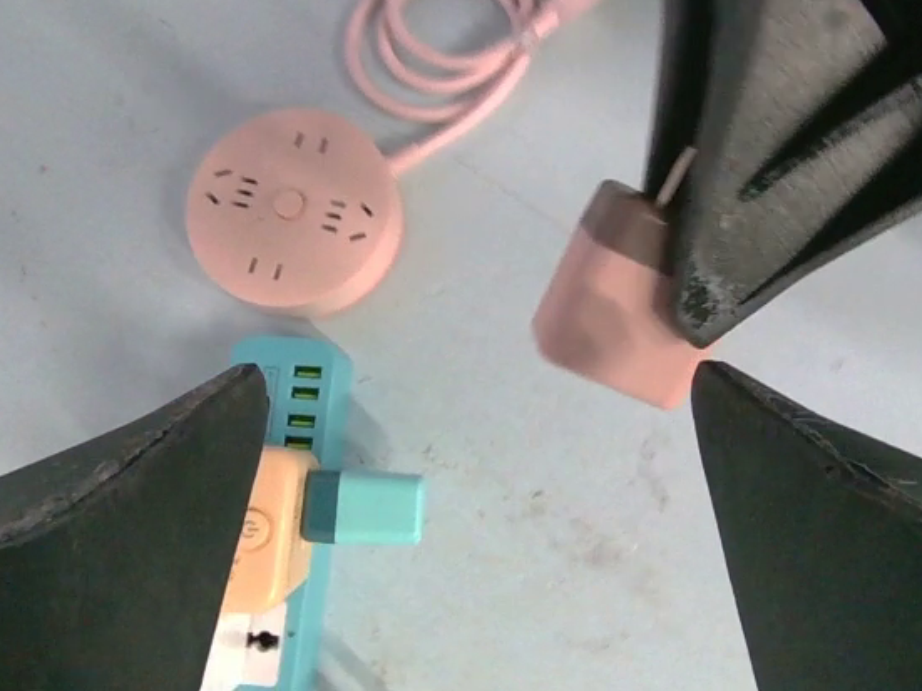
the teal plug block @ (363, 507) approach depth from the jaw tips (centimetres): 3
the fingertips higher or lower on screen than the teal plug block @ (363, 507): higher
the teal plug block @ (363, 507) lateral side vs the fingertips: left
